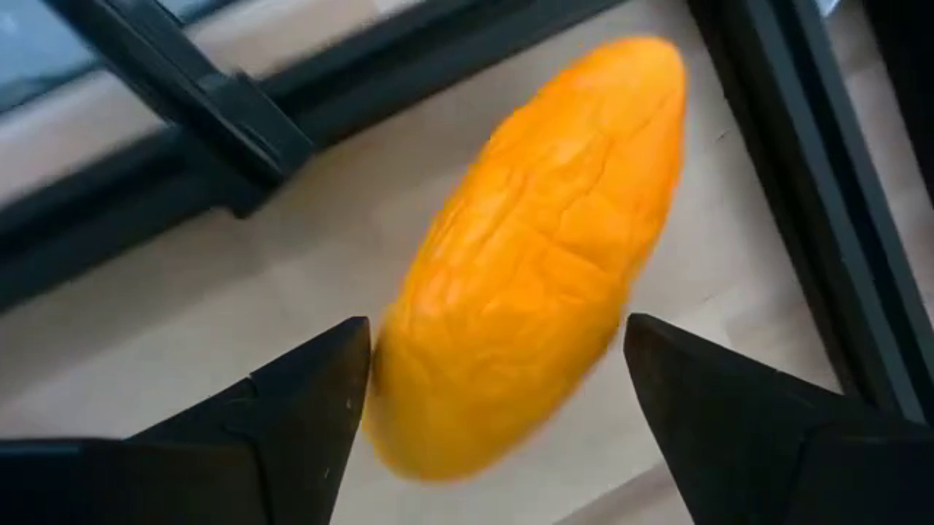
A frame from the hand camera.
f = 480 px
will need to grip the orange oval fruit, how wide is it
In inches, please. No need to be exact. Answer: 2 inches
How long would the orange oval fruit be if I held it up to a ruler in inches? No need to be exact. Answer: 4 inches
